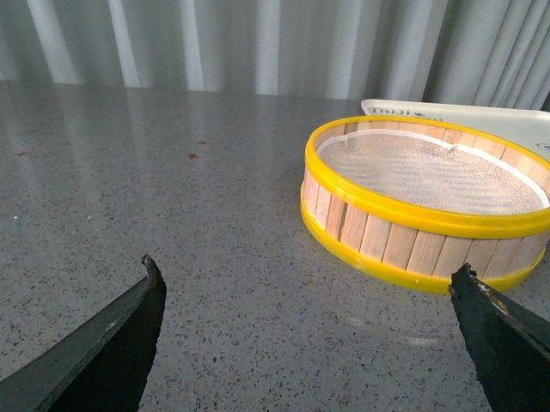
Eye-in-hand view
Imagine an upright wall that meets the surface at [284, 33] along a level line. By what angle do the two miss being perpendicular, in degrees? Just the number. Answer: 89
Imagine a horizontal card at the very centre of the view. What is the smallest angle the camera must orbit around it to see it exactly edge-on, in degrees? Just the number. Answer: 31
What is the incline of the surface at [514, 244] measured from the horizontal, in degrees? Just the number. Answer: 90
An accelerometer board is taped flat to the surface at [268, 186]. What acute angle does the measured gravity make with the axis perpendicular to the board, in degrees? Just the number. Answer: 0
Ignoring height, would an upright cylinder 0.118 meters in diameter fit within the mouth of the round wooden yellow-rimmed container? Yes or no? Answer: Yes
